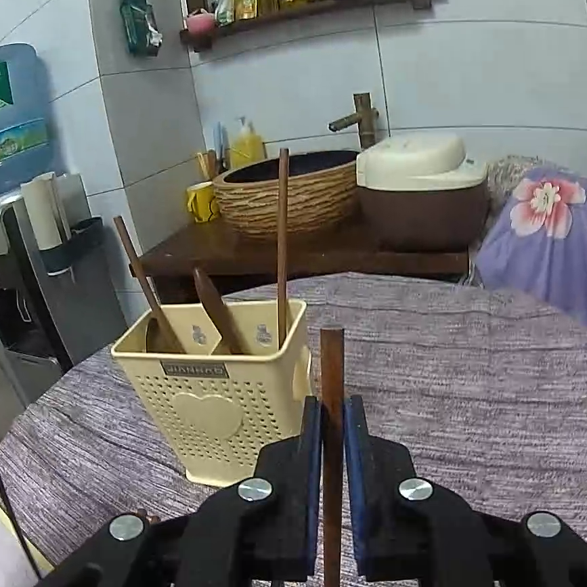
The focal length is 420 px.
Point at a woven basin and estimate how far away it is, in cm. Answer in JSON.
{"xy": [324, 176], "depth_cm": 79.9}
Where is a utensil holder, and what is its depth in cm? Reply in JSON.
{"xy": [219, 408], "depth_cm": 28.4}
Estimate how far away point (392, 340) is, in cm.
50.7
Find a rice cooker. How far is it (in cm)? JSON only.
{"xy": [422, 194], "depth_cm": 65.9}
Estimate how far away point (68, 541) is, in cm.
28.6
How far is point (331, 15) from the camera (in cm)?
95.5
